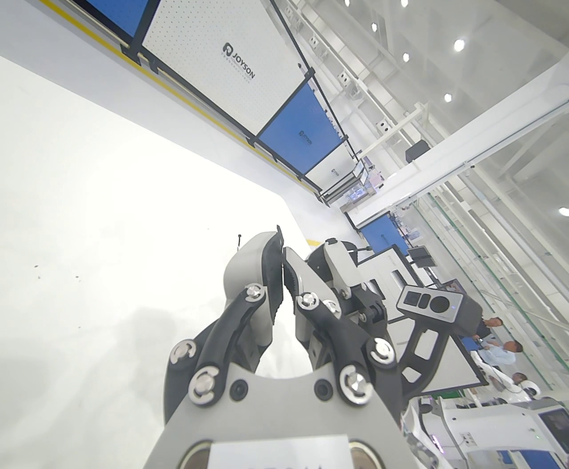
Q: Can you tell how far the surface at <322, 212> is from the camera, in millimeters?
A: 3362 mm.
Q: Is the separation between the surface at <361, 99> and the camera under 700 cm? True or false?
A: True.
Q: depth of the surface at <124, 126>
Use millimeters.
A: 323 mm.
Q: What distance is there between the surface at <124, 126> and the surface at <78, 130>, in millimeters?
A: 76 mm.
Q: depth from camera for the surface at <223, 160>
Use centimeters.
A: 173.5 cm.
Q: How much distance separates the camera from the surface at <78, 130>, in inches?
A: 10.3 in.
